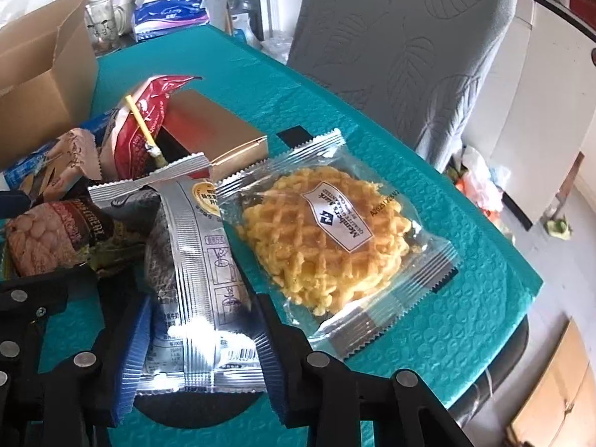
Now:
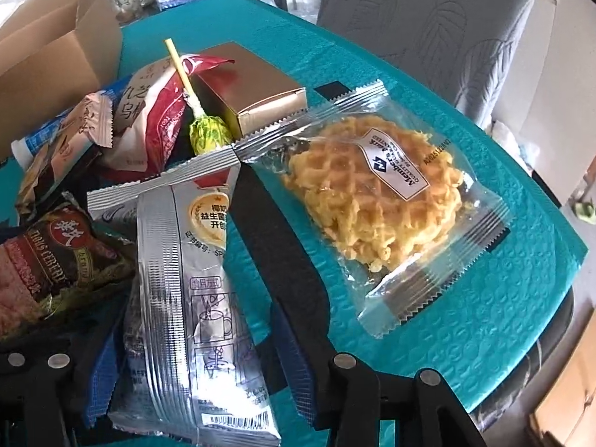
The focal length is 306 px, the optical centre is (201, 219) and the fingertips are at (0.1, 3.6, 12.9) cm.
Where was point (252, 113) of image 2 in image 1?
[214, 165]
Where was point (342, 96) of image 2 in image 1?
[300, 146]
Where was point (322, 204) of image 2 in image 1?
[270, 256]
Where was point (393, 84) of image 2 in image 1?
[354, 128]
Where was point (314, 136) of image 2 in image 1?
[268, 190]
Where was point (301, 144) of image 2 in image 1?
[254, 199]
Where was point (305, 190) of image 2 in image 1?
[256, 242]
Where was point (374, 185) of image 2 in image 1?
[319, 238]
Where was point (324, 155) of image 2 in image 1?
[275, 209]
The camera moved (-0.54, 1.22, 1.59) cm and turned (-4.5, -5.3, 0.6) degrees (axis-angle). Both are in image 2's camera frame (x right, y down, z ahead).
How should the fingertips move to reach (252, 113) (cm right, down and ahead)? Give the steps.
Same point in image 1: (214, 165)
Lens distortion: too large to triangulate
Depth by eye ~ 15.4 cm
Right of the camera ~ 2.7 cm
Down from the camera ~ -5.6 cm
Offset = (right, down, depth) - fingertips = (2.7, -5.6, 15.4) - (0.1, 3.6, 12.9) = (2.6, -9.2, 2.5) cm
Between the fingers? no
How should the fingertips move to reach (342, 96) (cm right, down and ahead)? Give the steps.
Same point in image 1: (300, 146)
Lens distortion: too large to triangulate
Depth by eye ~ 16.0 cm
Right of the camera ~ 8.5 cm
Down from the camera ~ -7.4 cm
Offset = (right, down, depth) - fingertips = (8.5, -7.4, 16.0) - (0.1, 3.6, 12.9) = (8.4, -11.0, 3.1) cm
Between the fingers? no
